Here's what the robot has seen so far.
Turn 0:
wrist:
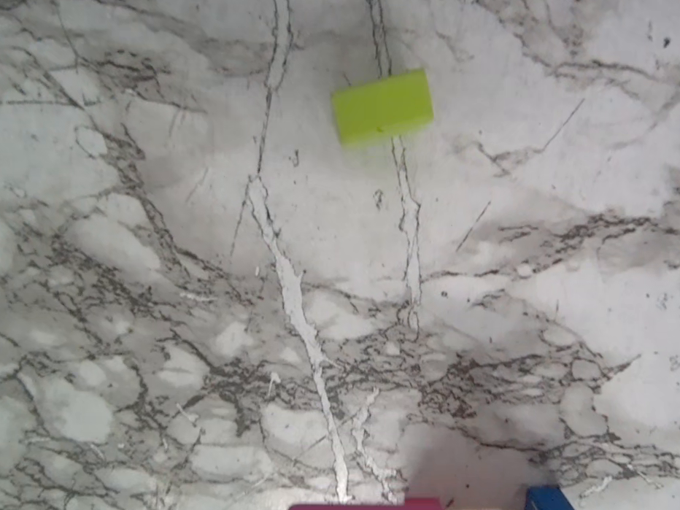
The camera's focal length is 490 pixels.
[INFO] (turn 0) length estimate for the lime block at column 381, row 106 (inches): 1.2
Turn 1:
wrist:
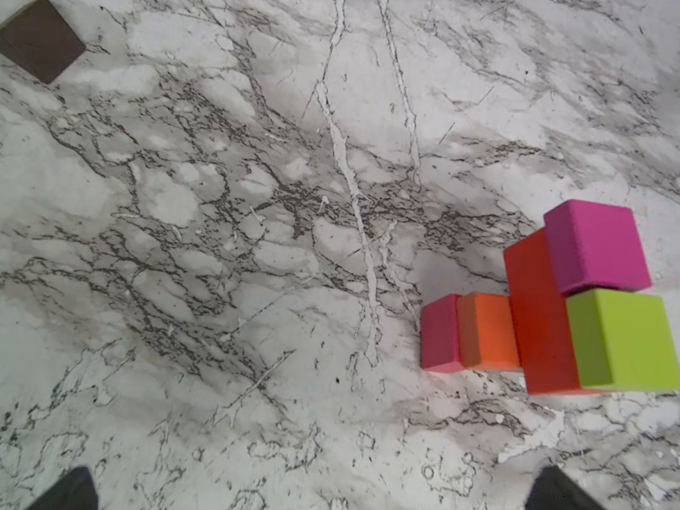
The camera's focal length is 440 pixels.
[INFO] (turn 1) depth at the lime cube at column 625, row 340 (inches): 5.8
